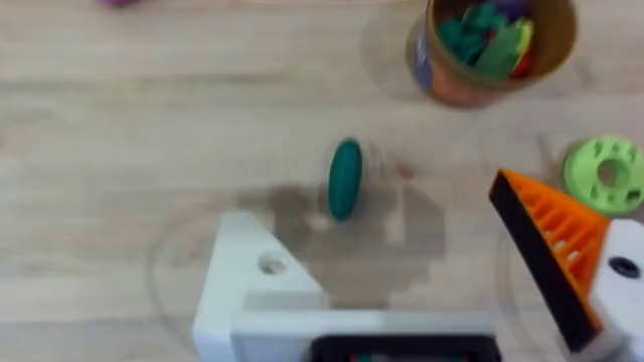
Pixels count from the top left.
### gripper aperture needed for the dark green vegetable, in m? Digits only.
0.034

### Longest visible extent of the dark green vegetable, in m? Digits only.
0.088

